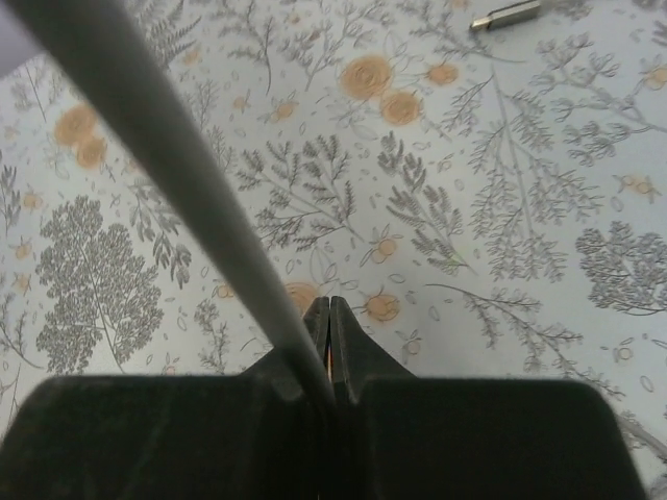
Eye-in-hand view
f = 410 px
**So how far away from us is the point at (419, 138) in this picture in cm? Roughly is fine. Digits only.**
28

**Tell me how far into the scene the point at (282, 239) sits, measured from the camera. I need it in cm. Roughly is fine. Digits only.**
28

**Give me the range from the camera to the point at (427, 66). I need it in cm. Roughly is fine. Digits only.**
30

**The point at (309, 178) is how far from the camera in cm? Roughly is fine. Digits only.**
29

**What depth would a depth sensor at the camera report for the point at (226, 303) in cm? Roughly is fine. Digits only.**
28

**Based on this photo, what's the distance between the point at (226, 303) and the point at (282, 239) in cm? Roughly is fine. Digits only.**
6

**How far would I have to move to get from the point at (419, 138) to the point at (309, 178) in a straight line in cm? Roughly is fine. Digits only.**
8

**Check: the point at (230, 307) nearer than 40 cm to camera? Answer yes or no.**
Yes

